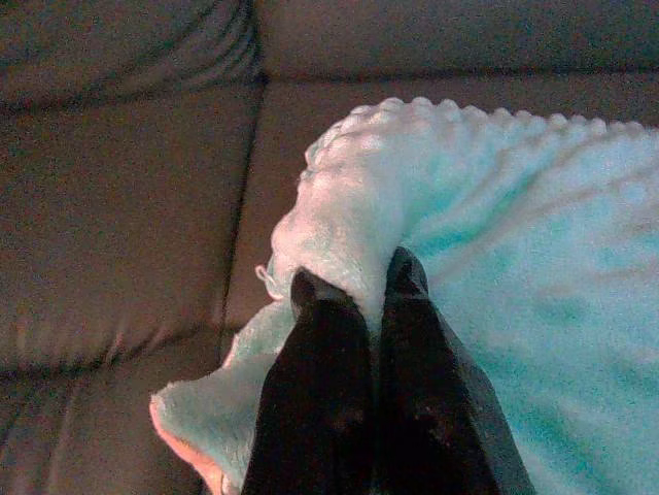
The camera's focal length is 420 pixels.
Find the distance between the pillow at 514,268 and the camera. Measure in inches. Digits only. 4.4
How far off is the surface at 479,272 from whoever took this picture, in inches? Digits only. 4.3
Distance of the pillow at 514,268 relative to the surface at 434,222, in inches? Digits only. 1.0
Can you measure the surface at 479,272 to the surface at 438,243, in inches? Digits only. 0.5
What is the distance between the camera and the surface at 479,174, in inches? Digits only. 4.9
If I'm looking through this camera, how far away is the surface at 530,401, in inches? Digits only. 3.6
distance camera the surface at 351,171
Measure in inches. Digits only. 4.1
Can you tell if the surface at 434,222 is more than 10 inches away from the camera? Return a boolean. false
